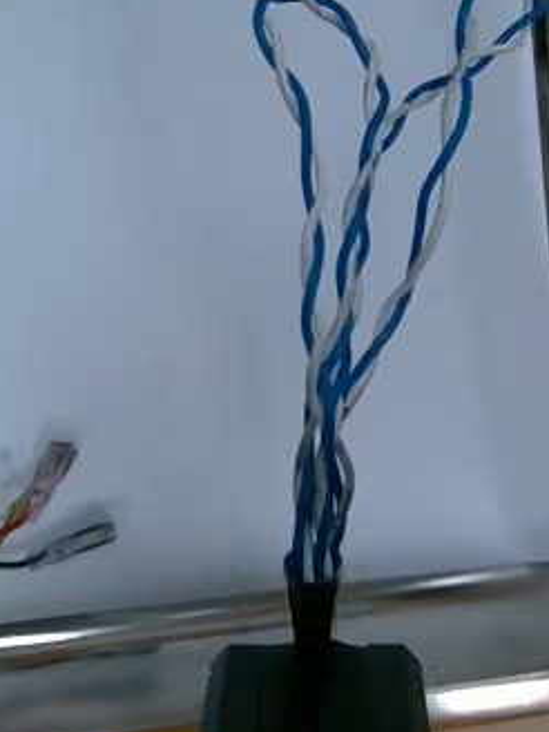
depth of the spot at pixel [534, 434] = 22.5 cm.
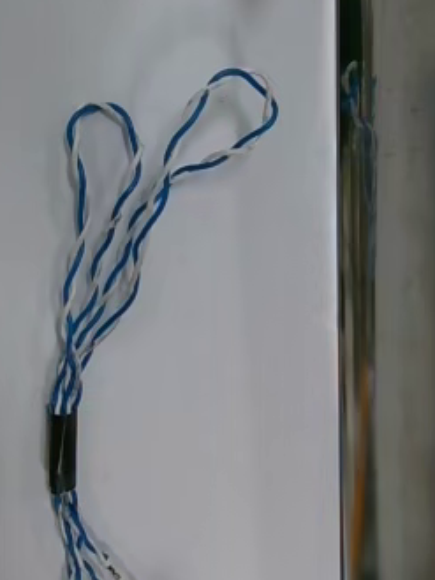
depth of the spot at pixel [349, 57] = 14.9 cm.
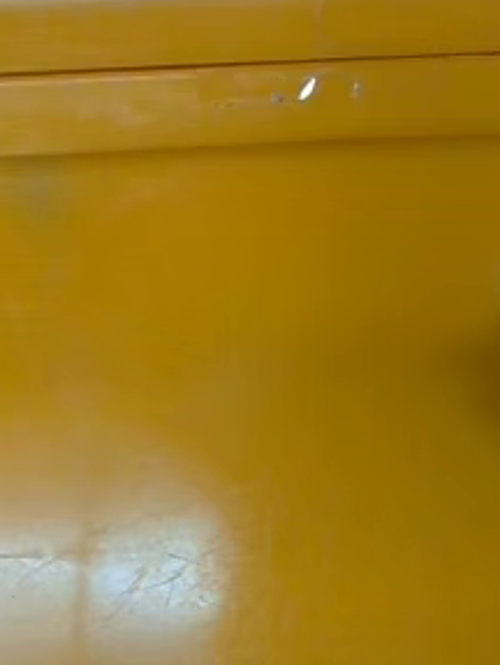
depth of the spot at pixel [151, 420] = 27.0 cm.
